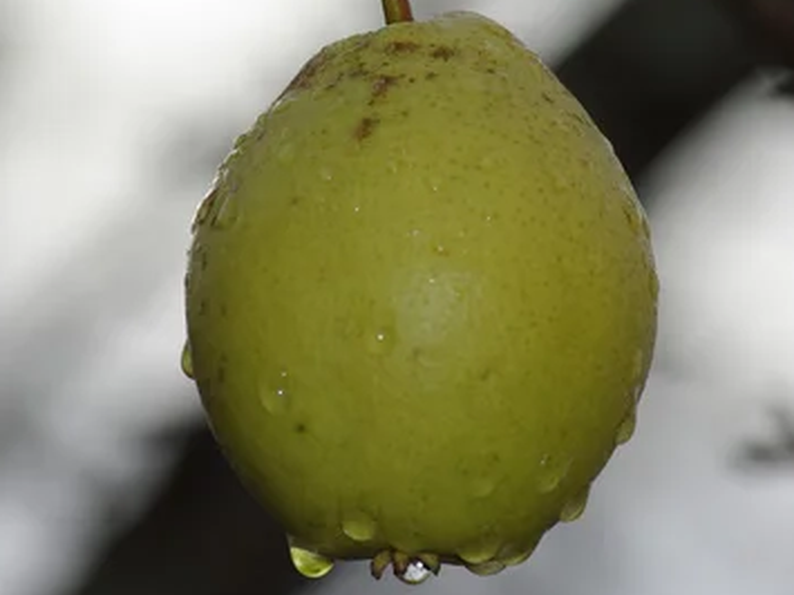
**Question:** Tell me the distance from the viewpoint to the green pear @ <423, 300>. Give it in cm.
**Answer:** roughly 35.6 cm

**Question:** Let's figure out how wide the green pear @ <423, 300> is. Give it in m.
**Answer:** roughly 0.062 m

